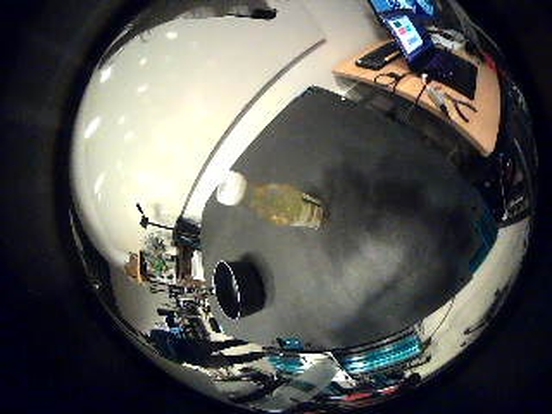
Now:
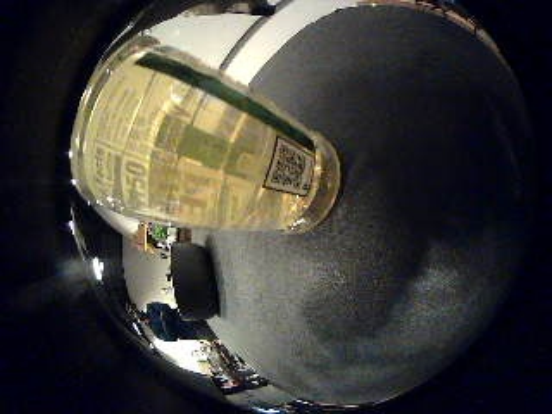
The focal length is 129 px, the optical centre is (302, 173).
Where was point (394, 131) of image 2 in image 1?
[340, 198]
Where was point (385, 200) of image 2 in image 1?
[338, 215]
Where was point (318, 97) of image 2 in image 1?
[316, 181]
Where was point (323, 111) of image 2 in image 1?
[319, 188]
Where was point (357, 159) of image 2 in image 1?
[331, 205]
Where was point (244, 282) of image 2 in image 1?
[293, 260]
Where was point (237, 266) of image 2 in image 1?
[286, 256]
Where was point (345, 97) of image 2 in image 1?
[327, 184]
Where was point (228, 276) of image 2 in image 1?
[279, 266]
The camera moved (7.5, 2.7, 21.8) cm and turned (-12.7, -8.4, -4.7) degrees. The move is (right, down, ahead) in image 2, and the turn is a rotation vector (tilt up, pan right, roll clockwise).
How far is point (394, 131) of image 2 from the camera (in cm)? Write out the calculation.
Match in image 1: (340, 198)
Lens distortion: too large to triangulate
Estimated depth ≈ 6.2 cm
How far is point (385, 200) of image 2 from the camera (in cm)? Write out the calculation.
Match in image 1: (338, 215)
Lens distortion: too large to triangulate
Estimated depth ≈ 5.6 cm
